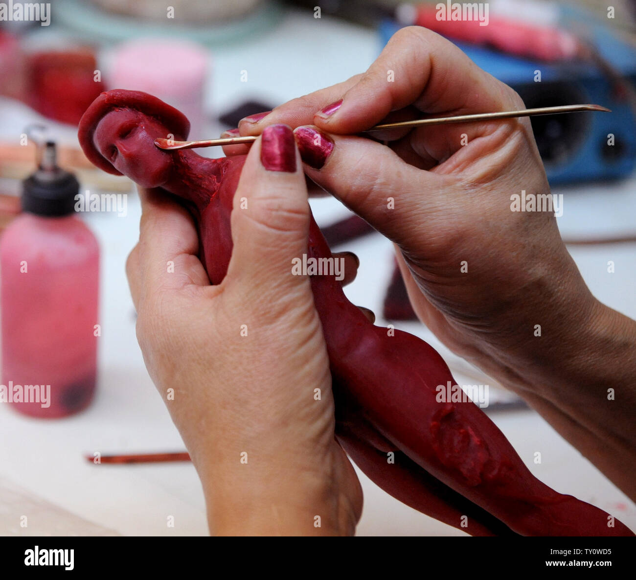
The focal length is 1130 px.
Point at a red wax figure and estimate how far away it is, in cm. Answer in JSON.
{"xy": [357, 353], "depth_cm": 41.5}
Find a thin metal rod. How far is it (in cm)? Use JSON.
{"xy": [399, 124], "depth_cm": 42.4}
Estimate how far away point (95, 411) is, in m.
0.55
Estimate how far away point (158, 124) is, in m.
0.43
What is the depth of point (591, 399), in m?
0.47
